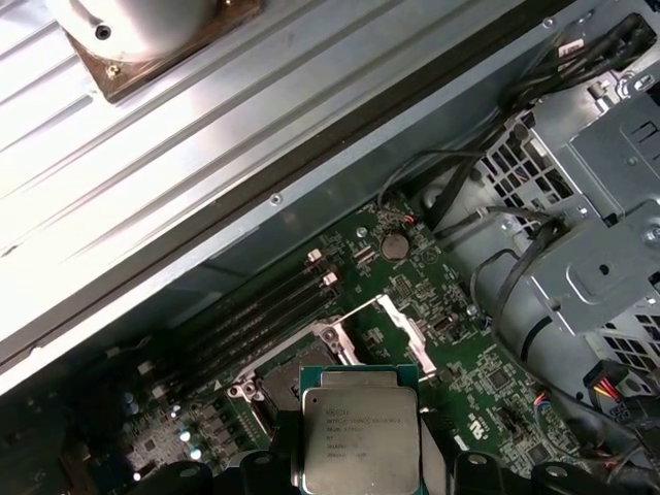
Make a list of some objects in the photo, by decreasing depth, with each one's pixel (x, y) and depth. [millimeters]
silver metal cylinder: [118, 30]; 320 mm
black cable: [545, 322]; 305 mm
green motherboard: [481, 400]; 296 mm
black cable: [539, 421]; 292 mm
black cable: [526, 213]; 291 mm
black cable: [397, 174]; 278 mm
black cable: [473, 279]; 268 mm
black cable: [551, 231]; 244 mm
black cable: [571, 73]; 221 mm

